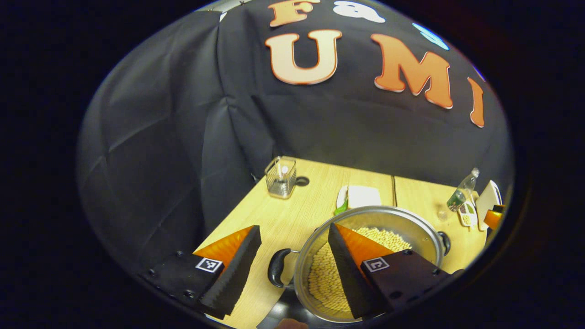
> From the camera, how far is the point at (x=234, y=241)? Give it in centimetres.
10.1 centimetres
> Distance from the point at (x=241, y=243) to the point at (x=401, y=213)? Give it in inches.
9.6 inches
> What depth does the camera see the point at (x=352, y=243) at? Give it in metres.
0.097 metres
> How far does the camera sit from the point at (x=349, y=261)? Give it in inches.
2.9 inches
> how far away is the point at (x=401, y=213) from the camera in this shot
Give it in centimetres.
18.5 centimetres
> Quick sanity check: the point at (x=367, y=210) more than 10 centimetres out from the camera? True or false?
true
